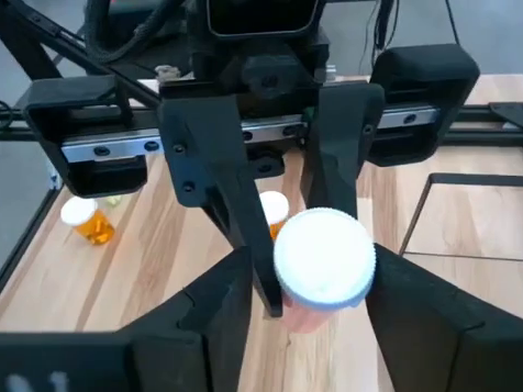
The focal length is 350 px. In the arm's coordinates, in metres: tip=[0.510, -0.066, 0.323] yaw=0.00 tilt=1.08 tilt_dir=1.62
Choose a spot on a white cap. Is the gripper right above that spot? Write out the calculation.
White cap: at (78, 209)
Spot straight below the gripper: (308, 259)
Error right in the picture ≈ -0.292 m
Error up in the picture ≈ 0.237 m
Picture right, in the arm's axes = (cos(yaw), sin(yaw)) = (cos(0.00), sin(0.00)) = (1.000, 0.000)
Picture up, in the arm's axes = (-sin(yaw), cos(yaw)) = (0.000, 1.000)
Move = error right × picture right + error up × picture up = -0.292 × (1.000, 0.000) + 0.237 × (0.000, 1.000) = (-0.292, 0.237) m
Goal = tip + move = (0.510, -0.066) + (-0.292, 0.237) = (0.218, 0.171) m
Distance to move = √((-0.292)² + 0.237²) = 0.376 m
Lined up (within 0.02 m)? 0.376 ≥ 0.02, so no
